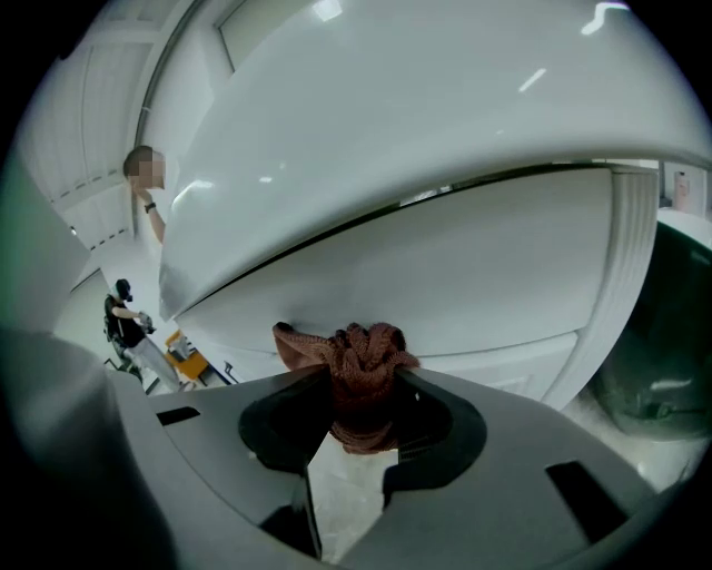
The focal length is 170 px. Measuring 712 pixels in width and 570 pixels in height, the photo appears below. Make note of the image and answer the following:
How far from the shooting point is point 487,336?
7.9 centimetres

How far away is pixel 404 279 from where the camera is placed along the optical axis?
0.08 m

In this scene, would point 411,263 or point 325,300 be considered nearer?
point 411,263

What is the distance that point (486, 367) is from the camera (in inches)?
3.54

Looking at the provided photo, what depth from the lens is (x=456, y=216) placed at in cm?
5.5

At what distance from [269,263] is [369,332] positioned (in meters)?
0.08

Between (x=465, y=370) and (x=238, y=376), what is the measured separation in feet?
1.71

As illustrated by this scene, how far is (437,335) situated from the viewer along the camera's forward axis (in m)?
0.09

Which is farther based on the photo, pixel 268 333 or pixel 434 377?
pixel 268 333

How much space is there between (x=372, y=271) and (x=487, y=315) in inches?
2.49

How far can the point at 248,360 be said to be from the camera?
0.773 ft

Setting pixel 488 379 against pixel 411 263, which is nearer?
pixel 411 263

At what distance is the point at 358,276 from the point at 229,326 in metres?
0.21

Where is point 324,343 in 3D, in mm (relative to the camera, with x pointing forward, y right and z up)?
(105, -24, -40)

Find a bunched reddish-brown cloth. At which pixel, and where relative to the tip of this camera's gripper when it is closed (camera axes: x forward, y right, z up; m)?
(347, 360), offset (-0.012, -0.001, 0.007)

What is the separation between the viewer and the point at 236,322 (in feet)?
0.55

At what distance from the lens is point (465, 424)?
43 millimetres

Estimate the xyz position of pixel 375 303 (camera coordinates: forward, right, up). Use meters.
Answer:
(0.089, 0.008, -0.011)
